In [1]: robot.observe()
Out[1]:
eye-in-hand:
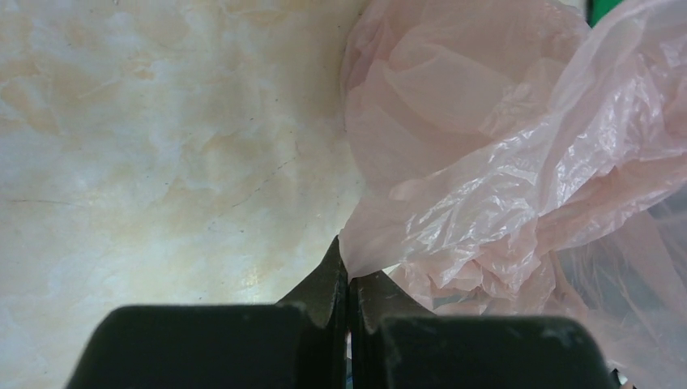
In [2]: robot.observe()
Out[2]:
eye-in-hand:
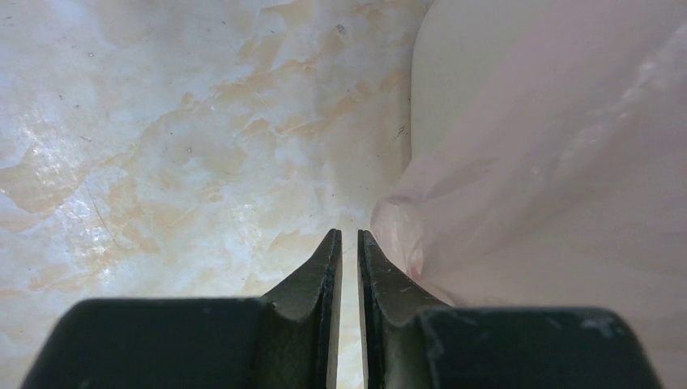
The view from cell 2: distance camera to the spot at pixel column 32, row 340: 184mm
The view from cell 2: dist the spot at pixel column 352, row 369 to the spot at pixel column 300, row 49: 231mm
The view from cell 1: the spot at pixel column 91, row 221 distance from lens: 167mm
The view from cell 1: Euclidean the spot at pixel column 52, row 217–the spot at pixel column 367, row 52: 189mm
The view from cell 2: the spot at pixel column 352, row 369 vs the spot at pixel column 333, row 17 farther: the spot at pixel column 352, row 369
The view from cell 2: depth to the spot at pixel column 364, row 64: 198mm
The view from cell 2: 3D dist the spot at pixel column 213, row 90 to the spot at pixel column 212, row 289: 116mm
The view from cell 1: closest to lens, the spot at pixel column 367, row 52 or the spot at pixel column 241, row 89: the spot at pixel column 241, row 89
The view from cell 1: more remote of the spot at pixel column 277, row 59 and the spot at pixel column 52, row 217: the spot at pixel column 277, row 59
